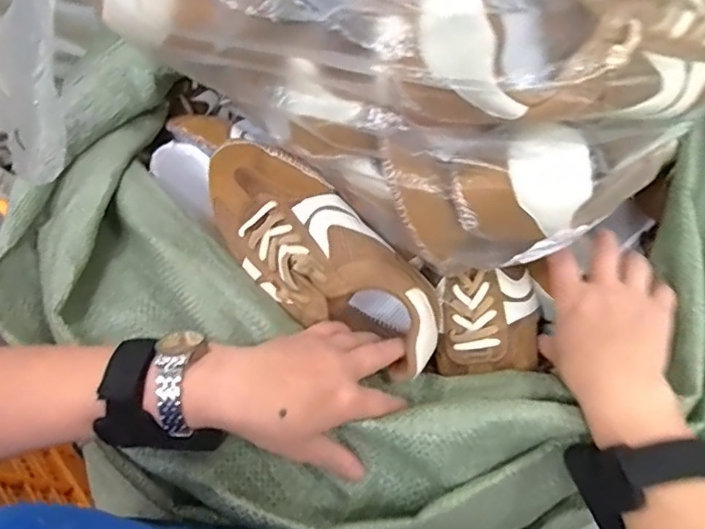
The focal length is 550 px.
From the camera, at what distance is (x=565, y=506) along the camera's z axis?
1.334ft

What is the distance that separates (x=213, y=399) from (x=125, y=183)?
0.794ft

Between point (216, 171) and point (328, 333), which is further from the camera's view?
point (216, 171)

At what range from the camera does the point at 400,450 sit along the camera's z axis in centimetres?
35.8

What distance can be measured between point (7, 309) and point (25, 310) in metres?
0.015

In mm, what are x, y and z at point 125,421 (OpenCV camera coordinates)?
(-129, 89, 308)

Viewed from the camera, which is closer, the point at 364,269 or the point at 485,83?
the point at 485,83

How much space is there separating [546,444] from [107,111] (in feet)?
1.497

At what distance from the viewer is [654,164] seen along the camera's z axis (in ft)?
1.075

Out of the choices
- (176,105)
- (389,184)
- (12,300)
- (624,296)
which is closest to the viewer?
(389,184)

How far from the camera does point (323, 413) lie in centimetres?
33.4

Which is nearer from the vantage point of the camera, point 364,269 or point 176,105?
point 364,269

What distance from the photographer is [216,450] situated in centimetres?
36.8

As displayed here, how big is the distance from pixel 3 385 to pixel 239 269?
0.560 feet

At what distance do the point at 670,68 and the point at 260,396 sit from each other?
0.894 feet

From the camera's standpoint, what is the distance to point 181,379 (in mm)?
306

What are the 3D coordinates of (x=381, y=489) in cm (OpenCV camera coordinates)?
(1.9, 15.5, 38.1)

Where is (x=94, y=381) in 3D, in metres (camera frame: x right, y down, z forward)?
(-0.144, 0.065, 0.301)

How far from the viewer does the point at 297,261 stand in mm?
409

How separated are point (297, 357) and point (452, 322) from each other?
166 mm

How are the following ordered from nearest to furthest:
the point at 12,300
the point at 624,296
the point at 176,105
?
the point at 624,296
the point at 12,300
the point at 176,105

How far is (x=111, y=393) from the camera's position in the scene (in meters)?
0.298

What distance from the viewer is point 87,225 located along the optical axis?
0.434 metres
